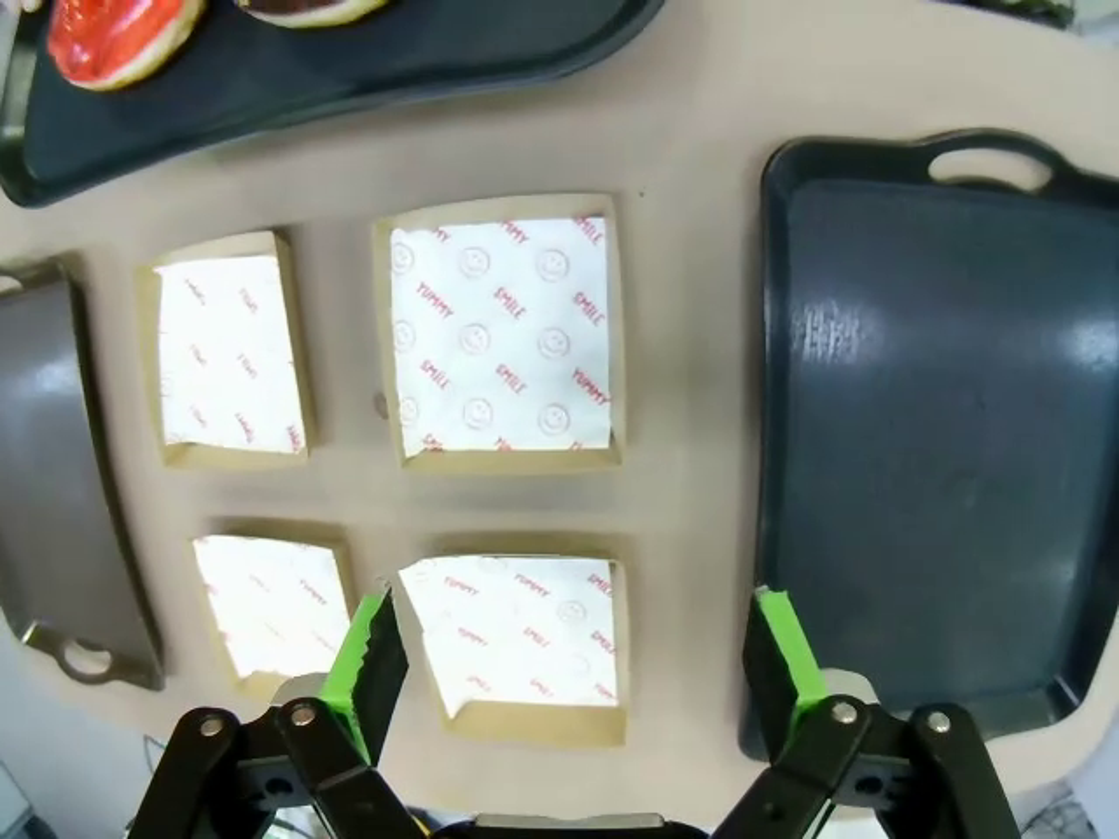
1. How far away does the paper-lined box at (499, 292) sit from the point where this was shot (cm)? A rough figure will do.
35
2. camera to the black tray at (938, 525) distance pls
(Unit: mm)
343
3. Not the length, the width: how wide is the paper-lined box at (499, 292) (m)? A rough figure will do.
0.14
